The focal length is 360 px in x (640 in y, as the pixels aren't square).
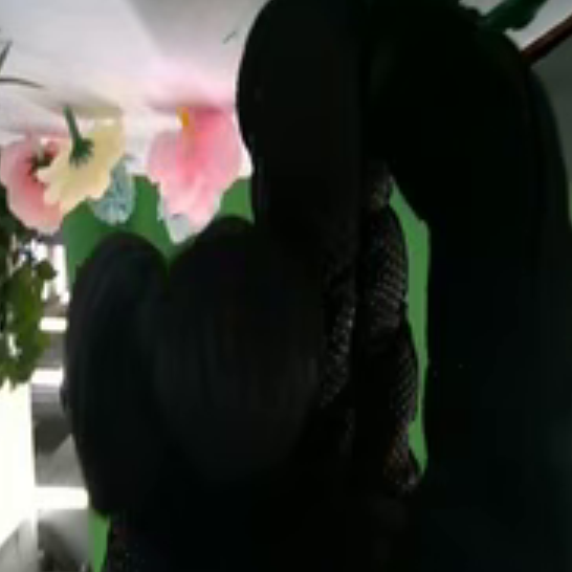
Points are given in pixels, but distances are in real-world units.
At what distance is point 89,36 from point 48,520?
14.112 ft

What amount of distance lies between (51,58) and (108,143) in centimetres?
5.1

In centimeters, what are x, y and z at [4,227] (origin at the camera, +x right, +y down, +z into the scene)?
(-199.7, -23.3, 243.4)

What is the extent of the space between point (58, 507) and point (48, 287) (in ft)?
4.931

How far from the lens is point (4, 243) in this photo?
8.077 feet

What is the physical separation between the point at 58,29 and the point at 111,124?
80 millimetres

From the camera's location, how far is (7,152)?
0.233m

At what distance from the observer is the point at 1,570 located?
2870mm

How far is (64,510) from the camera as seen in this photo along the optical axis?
352.5 centimetres

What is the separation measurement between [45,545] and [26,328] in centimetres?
151.4

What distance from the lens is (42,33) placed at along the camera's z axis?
11.3 centimetres

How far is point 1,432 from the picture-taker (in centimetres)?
283.6

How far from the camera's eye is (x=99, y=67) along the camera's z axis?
0.134m

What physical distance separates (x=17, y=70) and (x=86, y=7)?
0.066m

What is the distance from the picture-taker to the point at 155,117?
0.641 feet

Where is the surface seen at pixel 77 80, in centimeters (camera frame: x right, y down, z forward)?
(-8.8, -4.9, 14.7)

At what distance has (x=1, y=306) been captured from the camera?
2.547 metres

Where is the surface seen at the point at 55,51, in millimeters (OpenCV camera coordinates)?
(-82, -47, 124)
